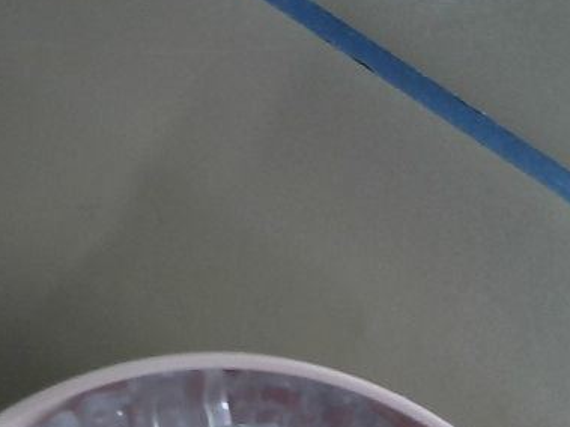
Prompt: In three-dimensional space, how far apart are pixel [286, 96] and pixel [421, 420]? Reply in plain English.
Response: As the crow flies, pixel [286, 96] to pixel [421, 420] is 13.9 cm.

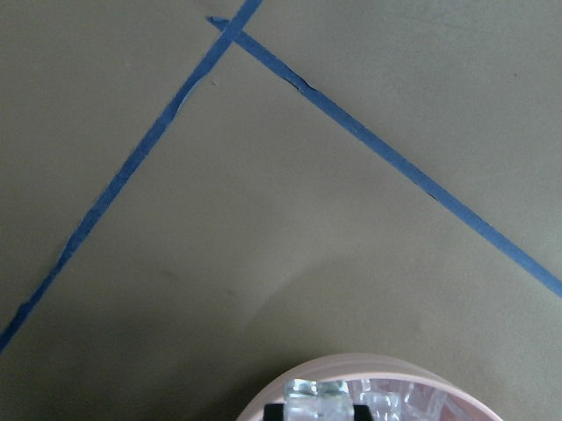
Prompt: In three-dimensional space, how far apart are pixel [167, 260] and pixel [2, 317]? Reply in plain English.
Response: As the crow flies, pixel [167, 260] to pixel [2, 317] is 13.3 cm.

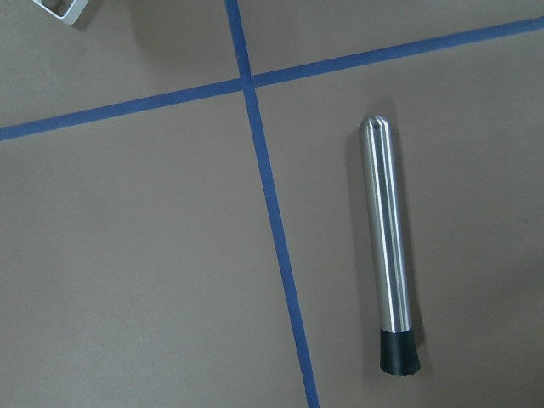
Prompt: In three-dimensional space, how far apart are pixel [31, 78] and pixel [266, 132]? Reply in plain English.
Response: As the crow flies, pixel [31, 78] to pixel [266, 132] is 19.5 cm.

